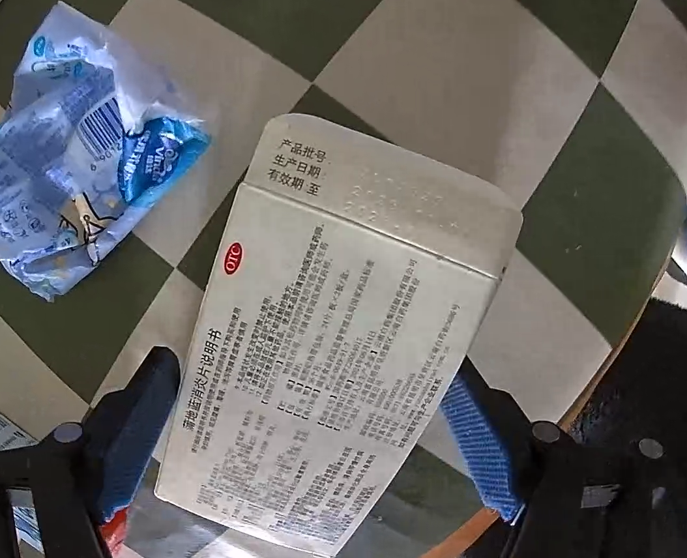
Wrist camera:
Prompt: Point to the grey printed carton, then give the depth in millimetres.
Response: column 340, row 341, 103 millimetres

